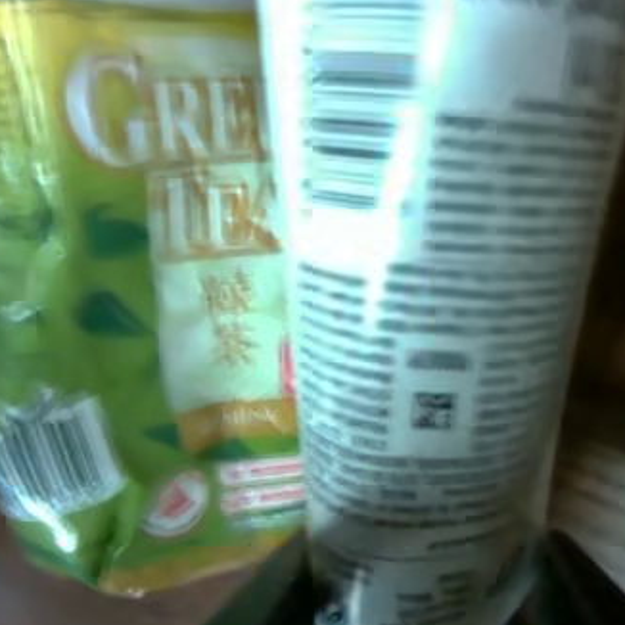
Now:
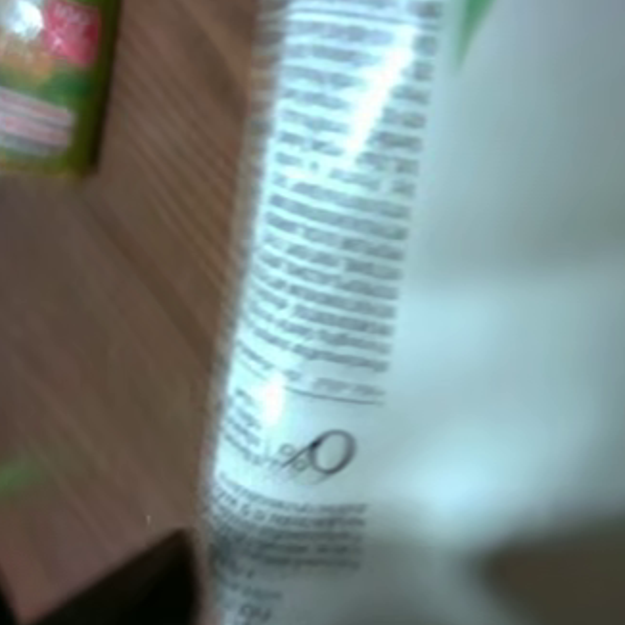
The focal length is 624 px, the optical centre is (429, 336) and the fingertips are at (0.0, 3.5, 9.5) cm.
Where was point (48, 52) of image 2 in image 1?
[286, 401]
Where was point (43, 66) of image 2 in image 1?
[285, 418]
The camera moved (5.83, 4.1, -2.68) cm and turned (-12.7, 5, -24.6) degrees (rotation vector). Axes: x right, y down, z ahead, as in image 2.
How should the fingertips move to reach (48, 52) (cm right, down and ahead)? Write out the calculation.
Same point in image 1: (286, 401)
Lens distortion: small
Without the rotation = (286, 401) rotated by (12.7, -5, 24.6) degrees = (242, 186)
Disparity in x = 242 - 48 = 194 px
Pixels from centre = 242 - 429 = -187 px
Depth = (focal length × move right - pixels from centre × move ahead) / disparity = (624 × 5.83 - (-187) × (-2.68)) / 194 = (3637.92 - 501.16) / 194 = 3136.76 / 194 = 16.2 cm
Right of the camera ≈ -10.0 cm
Down from the camera ≈ -7.5 cm
From the fingertips = (right, down, depth) - fingertips = (-10.0, -7.5, 16.2) - (0.0, 3.5, 9.5) = (-10.0, -11.0, 6.7) cm
If I closed now, would that point be between the fingertips? no
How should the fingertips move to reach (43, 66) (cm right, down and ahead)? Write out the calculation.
Same point in image 1: (285, 418)
Lens distortion: small
Without the rotation = (285, 418) rotated by (12.7, -5, 24.6) degrees = (234, 202)
Disparity in x = 234 - 43 = 191 px
Pixels from centre = 234 - 429 = -195 px
Depth = (focal length × move right - pixels from centre × move ahead) / disparity = (624 × 5.83 - (-195) × (-2.68)) / 191 = (3637.92 - 522.6) / 191 = 3115.32 / 191 = 16.3 cm
Right of the camera = (x - centre x) × depth / focal length = (43 - 429) × 16.3 / 624 = -10.1 cm
Down from the camera = (y - centre y) × depth / focal length = (66 - 336) × 16.3 / 624 = -7.1 cm
From the fingertips = (right, down, depth) - fingertips = (-10.1, -7.1, 16.3) - (0.0, 3.5, 9.5) = (-10.1, -10.6, 6.8) cm
If I closed now, would that point be between the fingertips? no
